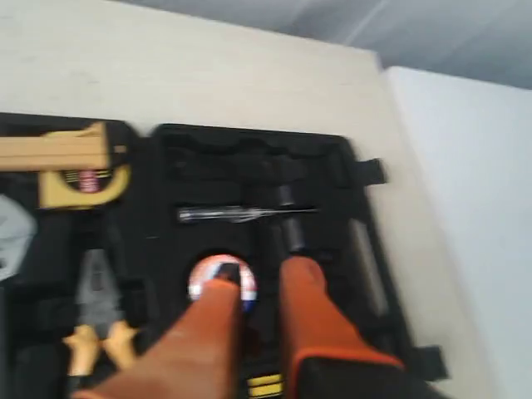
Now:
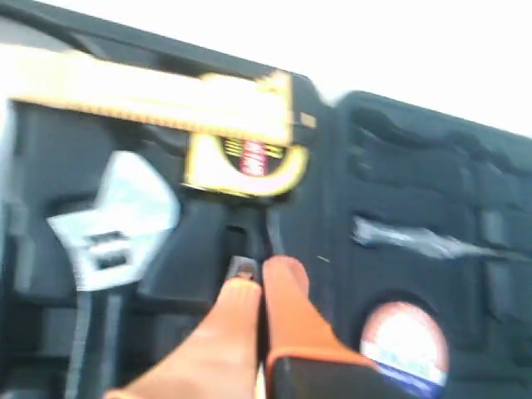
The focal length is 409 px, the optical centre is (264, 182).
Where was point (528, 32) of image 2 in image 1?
[277, 62]
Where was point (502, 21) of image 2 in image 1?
[255, 59]
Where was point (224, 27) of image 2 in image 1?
[28, 101]
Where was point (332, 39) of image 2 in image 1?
[120, 94]
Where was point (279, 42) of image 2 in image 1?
[77, 104]
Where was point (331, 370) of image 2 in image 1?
on the gripper
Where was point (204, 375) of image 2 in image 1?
on the gripper
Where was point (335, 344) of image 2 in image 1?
on the gripper
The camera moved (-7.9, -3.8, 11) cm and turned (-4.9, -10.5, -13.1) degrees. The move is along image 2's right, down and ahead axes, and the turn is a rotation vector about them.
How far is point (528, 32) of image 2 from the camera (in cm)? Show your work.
In image 1: (277, 62)
Lens distortion: small
Corrected for the turn = (277, 62) rotated by (4.9, 10.5, 13.1) degrees = (387, 34)
Disparity in x = 387 - 528 = -141 px
Pixels from centre = 387 - 264 = 123 px
Depth = (focal length * move right - pixels from centre * move ahead) / disparity = (409 * (-7.9) - 123 * 11) / (-141) = (-3231.1 - 1353) / (-141) = -4584.1 / (-141) = 32.5 cm
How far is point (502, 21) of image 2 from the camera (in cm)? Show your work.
In image 1: (255, 59)
Lens distortion: small
Corrected for the turn = (255, 59) rotated by (4.9, 10.5, 13.1) degrees = (365, 27)
Disparity in x = 365 - 502 = -137 px
Pixels from centre = 365 - 264 = 101 px
Depth = (focal length * move right - pixels from centre * move ahead) / disparity = (409 * (-7.9) - 101 * 11) / (-137) = (-3231.1 - 1111) / (-137) = -4342.1 / (-137) = 31.7 cm
